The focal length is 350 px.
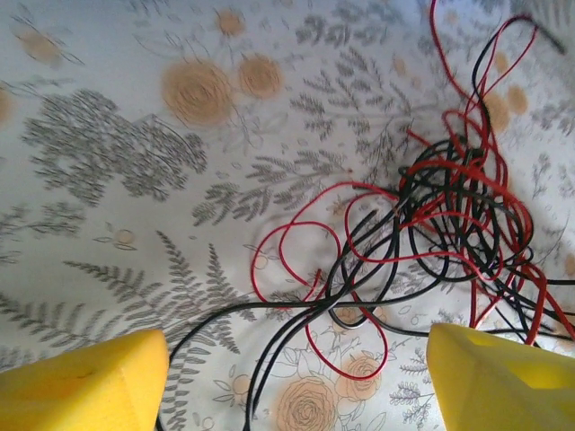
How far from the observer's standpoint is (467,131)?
29.3cm

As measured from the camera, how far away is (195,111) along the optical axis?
0.20 metres

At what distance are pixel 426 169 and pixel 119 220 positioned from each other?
200 millimetres

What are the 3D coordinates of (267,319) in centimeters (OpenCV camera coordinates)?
(-1.3, 5.9, 19.9)

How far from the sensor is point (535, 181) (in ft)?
1.05

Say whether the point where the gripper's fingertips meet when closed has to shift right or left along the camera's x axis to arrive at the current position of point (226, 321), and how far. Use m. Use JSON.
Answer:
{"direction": "left", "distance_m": 0.037}

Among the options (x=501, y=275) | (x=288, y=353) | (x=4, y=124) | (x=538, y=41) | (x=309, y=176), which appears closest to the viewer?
(x=4, y=124)

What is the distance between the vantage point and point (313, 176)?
0.740 ft

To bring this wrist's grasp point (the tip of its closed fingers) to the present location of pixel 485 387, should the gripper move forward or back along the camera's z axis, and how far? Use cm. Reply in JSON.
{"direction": "back", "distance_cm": 2.8}

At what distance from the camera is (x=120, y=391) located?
0.07 m

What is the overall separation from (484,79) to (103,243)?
33.3 cm

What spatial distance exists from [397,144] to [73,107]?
0.679ft

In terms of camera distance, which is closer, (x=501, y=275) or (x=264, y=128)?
(x=264, y=128)

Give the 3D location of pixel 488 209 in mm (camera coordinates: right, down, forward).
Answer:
(151, -5, 265)

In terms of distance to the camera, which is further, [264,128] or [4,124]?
[264,128]

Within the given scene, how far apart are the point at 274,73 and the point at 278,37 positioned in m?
0.03

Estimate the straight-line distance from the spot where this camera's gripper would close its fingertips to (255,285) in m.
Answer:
0.11

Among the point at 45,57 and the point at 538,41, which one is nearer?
the point at 45,57

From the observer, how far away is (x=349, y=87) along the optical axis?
0.815 feet

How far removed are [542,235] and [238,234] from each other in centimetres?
28.2

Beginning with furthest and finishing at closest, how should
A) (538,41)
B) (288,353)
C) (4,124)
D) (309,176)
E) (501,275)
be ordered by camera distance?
(538,41)
(501,275)
(309,176)
(288,353)
(4,124)

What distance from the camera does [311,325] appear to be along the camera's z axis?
21.0 centimetres

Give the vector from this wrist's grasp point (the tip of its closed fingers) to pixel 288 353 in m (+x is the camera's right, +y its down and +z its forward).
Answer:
(-0.003, 0.045, 0.108)

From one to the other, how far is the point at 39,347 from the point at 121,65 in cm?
14.5

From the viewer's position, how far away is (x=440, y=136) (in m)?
0.28

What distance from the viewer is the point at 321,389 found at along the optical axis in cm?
20.6

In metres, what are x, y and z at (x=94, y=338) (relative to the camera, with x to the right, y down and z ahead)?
(-0.093, 0.058, 0.164)
